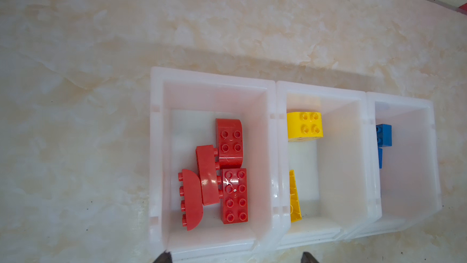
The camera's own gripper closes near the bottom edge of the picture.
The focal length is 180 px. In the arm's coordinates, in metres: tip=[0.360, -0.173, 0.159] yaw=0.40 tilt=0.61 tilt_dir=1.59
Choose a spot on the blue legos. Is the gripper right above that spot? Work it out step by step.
Blue legos: at (384, 134)
Where the gripper would land: (206, 210)
Offset right in the image: about 0.272 m
Offset up in the image: about 0.100 m
Image right, in the arm's axes = (cos(yaw), sin(yaw)) = (cos(0.40), sin(0.40)) = (0.921, 0.389)
Image up, in the arm's axes = (-sin(yaw), cos(yaw)) = (-0.389, 0.921)
Move = offset right * image right + offset up * image up = 0.272 * (0.921, 0.389) + 0.100 * (-0.389, 0.921) = (0.212, 0.198) m
Target = tip + move = (0.360, -0.173) + (0.212, 0.198) = (0.572, 0.025) m
Length of the move = sqrt(0.212^2 + 0.198^2) = 0.290 m
Lined up (within 0.02 m)? 0.290 >= 0.02, so no
